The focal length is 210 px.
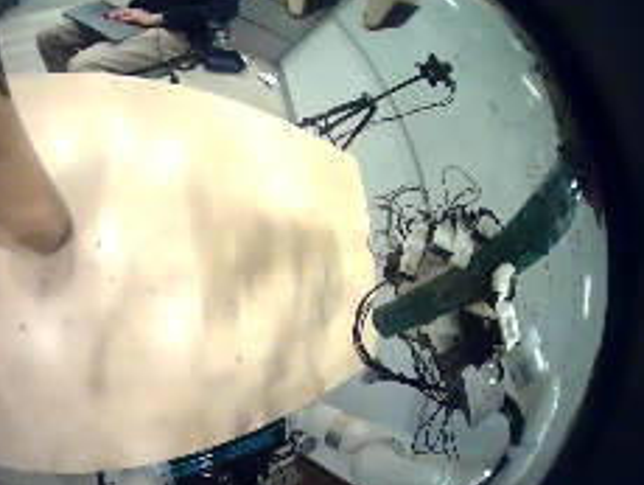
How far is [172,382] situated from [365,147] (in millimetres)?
1517

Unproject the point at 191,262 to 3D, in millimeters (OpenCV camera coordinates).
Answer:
(-208, 30, 296)

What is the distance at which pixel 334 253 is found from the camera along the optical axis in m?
0.642

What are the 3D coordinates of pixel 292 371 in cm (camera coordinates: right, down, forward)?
(-4.7, 29.9, 44.3)

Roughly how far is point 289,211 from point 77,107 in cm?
50.4

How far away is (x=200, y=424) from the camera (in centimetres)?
24.5

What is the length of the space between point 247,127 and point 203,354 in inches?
20.11

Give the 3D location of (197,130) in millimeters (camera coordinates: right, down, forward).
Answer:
(-226, -240, 349)

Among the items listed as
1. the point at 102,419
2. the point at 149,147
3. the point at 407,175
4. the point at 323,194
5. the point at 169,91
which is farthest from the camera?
the point at 407,175

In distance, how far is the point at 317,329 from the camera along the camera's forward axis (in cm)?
53.4

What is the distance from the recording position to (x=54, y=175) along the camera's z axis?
0.416 feet

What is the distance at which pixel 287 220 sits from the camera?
50.2cm

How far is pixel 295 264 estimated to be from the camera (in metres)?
0.499

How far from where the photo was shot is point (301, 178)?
577 mm

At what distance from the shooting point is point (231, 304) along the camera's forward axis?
1.128 feet

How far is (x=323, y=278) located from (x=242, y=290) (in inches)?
10.23

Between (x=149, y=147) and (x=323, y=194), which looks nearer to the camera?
(x=149, y=147)

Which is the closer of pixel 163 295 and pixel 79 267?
pixel 79 267

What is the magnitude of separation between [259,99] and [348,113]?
3.484ft

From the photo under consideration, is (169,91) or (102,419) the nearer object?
(102,419)

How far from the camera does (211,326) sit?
0.304m

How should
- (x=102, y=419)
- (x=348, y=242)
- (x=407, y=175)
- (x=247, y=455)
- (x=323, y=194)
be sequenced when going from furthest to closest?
(x=407, y=175)
(x=348, y=242)
(x=323, y=194)
(x=247, y=455)
(x=102, y=419)

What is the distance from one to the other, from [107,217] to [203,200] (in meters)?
0.170
